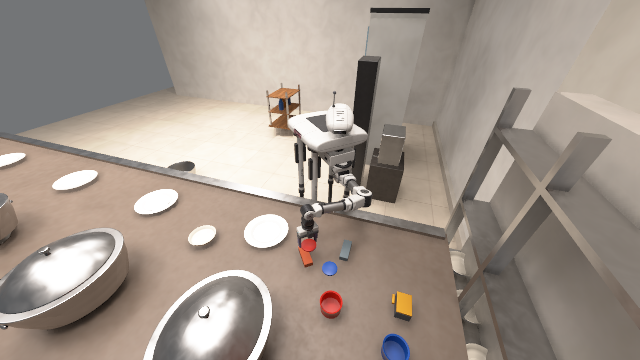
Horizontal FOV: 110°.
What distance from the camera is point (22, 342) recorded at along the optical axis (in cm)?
97.9

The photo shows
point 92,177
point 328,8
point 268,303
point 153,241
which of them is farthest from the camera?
point 328,8

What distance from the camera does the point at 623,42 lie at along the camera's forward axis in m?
1.088

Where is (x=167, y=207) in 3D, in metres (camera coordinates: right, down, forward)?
(-1.088, 0.196, 1.633)

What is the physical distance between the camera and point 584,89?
4.128 ft

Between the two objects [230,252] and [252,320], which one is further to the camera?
[230,252]

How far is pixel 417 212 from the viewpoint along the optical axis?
9.898 feet

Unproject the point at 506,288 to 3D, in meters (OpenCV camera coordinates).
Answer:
(0.745, 0.434, 0.915)

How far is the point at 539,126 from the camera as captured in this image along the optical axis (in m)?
1.027

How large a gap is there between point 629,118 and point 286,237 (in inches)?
59.16

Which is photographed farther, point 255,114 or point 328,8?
point 255,114

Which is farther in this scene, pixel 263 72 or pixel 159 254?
pixel 263 72

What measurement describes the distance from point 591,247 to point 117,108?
8424 mm

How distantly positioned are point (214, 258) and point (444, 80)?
17.600ft

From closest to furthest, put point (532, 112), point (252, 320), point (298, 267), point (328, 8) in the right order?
point (252, 320)
point (298, 267)
point (532, 112)
point (328, 8)

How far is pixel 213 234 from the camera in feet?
4.764

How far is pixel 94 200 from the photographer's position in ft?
5.626

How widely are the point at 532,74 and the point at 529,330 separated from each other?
204.2 cm

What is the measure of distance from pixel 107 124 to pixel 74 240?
5.794 meters

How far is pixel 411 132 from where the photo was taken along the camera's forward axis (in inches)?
199.60

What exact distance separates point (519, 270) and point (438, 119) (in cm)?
480.4

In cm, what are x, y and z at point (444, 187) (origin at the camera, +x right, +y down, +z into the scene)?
(188.4, 11.3, 346.3)

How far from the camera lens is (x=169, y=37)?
240.76 inches
